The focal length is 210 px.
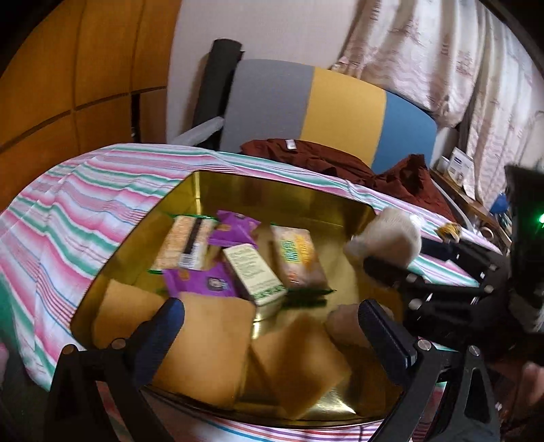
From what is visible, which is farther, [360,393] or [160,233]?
[160,233]

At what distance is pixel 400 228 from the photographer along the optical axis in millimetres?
159

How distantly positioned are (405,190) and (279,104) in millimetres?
663

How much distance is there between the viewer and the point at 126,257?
0.170 meters

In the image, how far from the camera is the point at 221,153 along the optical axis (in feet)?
1.577

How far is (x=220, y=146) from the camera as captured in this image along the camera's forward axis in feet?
3.120

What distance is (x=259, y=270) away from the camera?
0.189 meters

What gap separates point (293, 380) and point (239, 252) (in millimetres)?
129

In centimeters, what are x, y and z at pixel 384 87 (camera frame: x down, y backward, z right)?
(-80.5, -77.6, 61.2)

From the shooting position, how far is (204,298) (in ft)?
0.431

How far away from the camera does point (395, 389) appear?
128 mm

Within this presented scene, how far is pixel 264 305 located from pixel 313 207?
189 millimetres

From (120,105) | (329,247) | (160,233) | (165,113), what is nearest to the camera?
(160,233)

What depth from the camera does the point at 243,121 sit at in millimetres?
880

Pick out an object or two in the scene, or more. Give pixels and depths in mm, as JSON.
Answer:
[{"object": "gold tin", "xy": [283, 194], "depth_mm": 304}, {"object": "small green-and-white box", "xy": [254, 272], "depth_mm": 187}]

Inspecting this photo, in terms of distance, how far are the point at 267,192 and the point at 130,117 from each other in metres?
1.012

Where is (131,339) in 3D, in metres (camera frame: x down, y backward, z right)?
(0.042, -0.064, -0.057)

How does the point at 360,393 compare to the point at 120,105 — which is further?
the point at 120,105
